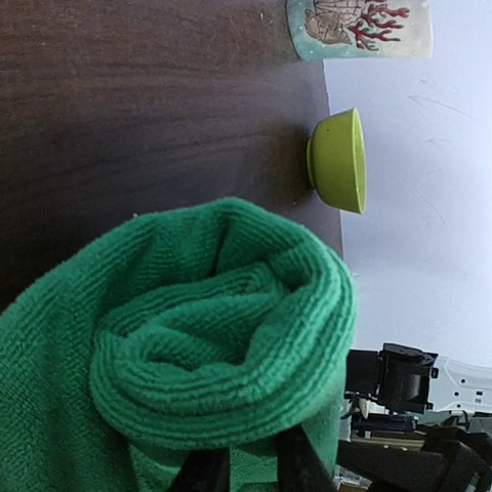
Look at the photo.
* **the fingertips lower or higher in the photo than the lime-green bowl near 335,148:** Lower
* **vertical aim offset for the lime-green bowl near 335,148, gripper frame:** 0.053 metres up
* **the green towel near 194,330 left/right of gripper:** Left
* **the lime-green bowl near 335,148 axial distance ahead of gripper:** 0.255 metres
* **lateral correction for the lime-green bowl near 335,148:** 0.076 metres right
